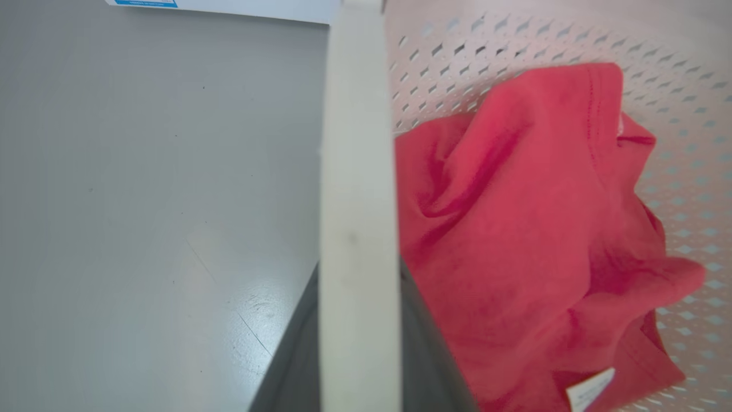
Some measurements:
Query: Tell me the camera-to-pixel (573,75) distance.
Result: 147 millimetres
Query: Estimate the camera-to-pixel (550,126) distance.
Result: 141 millimetres
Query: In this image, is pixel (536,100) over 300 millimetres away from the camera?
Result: no
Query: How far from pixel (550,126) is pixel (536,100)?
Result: 15 millimetres
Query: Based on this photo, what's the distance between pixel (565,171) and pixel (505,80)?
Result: 59 millimetres
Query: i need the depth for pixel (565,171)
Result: 137 millimetres
